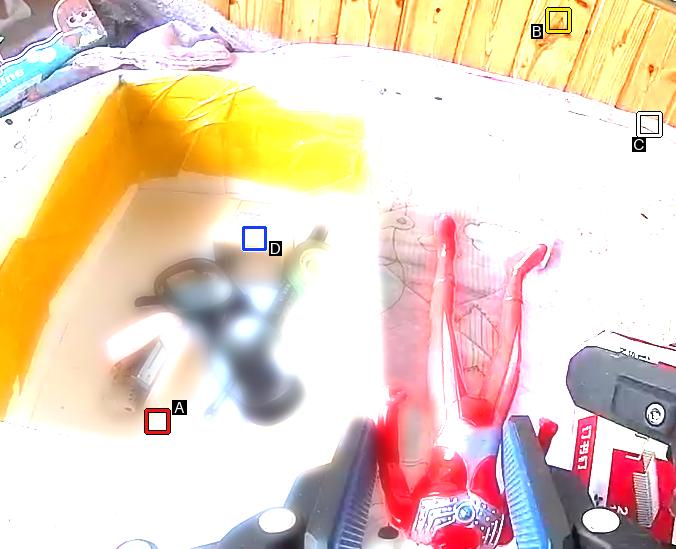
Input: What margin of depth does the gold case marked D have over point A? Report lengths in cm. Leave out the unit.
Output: 5
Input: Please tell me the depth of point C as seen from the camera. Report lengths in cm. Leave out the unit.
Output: 65
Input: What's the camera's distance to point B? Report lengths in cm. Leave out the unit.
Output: 60
